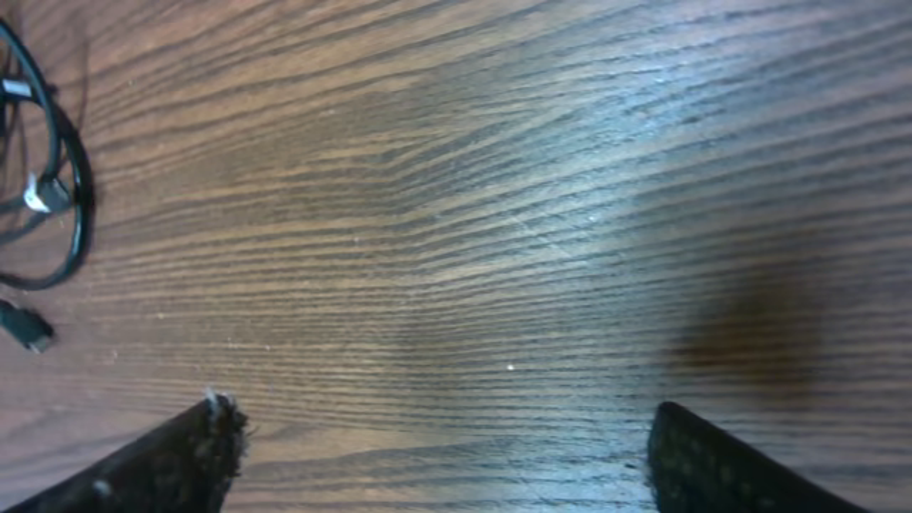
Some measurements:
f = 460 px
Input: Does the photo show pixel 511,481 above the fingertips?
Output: no
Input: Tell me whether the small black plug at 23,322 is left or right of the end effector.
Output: left
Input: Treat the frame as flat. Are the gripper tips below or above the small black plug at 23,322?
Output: below
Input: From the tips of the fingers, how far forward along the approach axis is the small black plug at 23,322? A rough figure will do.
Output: 5in
